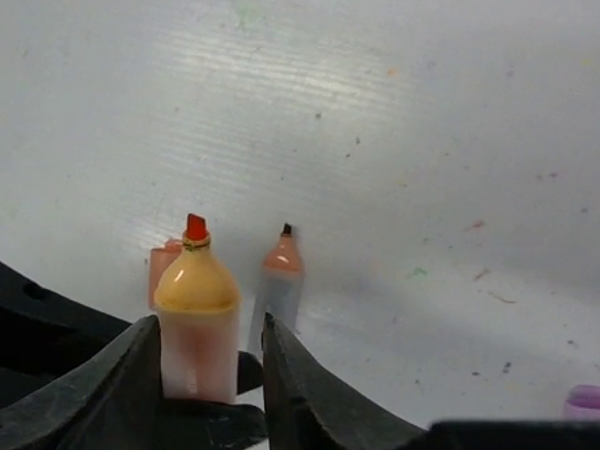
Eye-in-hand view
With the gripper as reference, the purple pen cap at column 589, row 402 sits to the right.
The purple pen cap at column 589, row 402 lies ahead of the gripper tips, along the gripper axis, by 4.1 centimeters.
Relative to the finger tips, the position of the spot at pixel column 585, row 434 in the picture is lower.
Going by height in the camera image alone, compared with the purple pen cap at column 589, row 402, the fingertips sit higher.
